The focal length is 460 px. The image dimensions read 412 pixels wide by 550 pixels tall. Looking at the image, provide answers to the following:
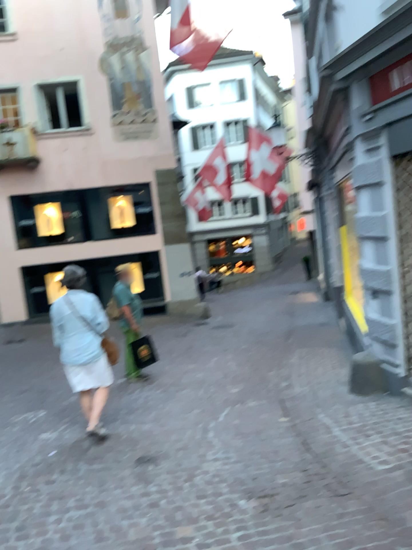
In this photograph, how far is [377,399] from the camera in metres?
4.19

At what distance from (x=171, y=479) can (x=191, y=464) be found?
24cm

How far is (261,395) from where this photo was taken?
15.2ft

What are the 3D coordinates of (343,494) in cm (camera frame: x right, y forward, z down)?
(85, 282, 139)

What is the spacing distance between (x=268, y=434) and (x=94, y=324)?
1864 millimetres

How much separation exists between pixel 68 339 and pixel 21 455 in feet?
3.83

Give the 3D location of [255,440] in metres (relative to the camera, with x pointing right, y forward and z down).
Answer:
(0.41, 3.74, 1.40)

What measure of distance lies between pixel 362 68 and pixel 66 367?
3.83 metres

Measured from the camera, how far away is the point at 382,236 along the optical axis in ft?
15.1

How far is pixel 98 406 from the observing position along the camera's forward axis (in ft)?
14.1

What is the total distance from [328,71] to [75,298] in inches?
130

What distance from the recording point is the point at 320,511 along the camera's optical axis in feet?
8.59

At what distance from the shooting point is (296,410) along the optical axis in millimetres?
4230

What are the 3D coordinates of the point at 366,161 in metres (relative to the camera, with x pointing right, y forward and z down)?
(1.60, 4.53, -1.07)

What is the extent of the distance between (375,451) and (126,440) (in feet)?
6.91

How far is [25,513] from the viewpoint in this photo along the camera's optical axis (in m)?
3.06

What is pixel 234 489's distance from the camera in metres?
3.03

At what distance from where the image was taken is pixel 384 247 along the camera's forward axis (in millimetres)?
4570
